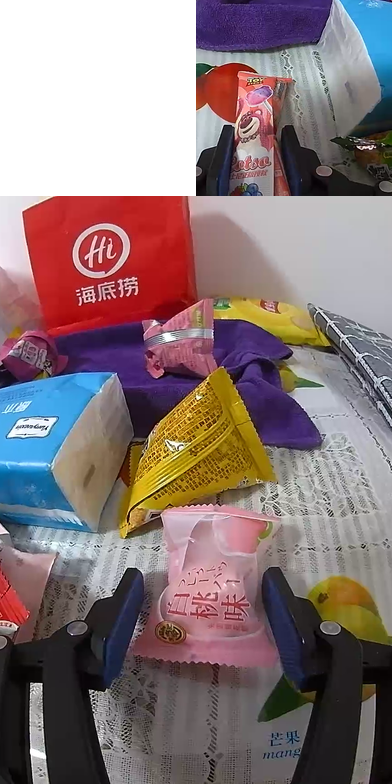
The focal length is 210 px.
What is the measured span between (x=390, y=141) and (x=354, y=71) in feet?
0.14

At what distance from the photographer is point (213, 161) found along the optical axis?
0.08 metres

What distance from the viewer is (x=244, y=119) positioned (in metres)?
0.11

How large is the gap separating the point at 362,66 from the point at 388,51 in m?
0.02

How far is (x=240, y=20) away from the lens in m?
0.14

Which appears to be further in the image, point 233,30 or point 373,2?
point 233,30

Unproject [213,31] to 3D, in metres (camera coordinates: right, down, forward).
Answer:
(-0.062, -0.051, 0.148)

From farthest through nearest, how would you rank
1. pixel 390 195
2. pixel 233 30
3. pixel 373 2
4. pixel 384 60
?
pixel 233 30 → pixel 373 2 → pixel 384 60 → pixel 390 195

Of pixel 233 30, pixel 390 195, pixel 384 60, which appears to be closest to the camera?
pixel 390 195

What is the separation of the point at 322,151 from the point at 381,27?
0.269 feet

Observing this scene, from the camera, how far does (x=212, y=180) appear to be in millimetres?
70

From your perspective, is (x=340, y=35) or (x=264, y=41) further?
(x=264, y=41)

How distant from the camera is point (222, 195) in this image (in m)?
0.07

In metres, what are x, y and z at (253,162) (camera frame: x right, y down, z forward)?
(-0.018, 0.031, 0.094)

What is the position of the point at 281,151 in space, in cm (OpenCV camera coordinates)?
(-0.5, 2.6, 10.1)

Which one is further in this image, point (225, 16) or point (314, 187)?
point (225, 16)

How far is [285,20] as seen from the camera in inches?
5.90

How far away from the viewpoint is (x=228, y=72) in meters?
0.15

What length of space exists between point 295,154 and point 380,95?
0.152 feet

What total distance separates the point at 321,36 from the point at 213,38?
0.09m

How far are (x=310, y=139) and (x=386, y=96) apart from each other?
0.06 metres

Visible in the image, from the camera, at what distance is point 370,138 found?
11.1cm

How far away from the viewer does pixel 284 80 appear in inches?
5.49
